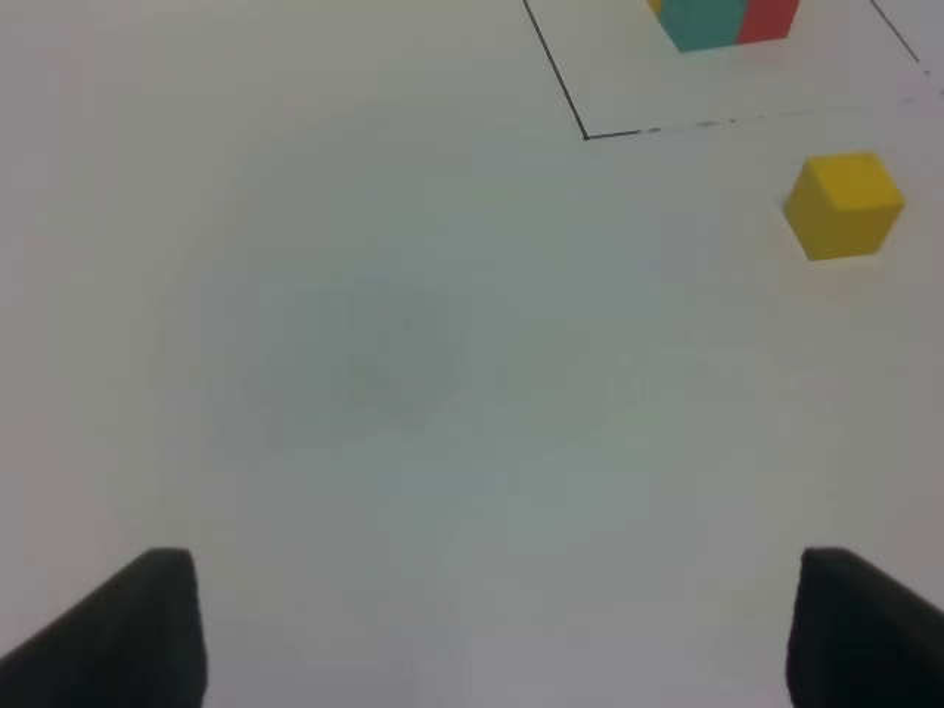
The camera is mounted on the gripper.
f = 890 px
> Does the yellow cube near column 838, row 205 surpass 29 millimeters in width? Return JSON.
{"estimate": true}
